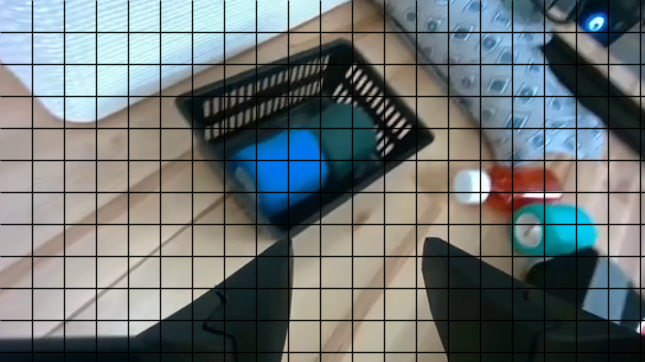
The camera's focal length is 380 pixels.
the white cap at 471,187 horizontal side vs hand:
right
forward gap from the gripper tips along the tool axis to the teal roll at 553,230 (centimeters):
18.1
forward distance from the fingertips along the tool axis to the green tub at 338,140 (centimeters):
17.1
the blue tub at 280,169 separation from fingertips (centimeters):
14.3
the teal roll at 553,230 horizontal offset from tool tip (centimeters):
17.0 to the right
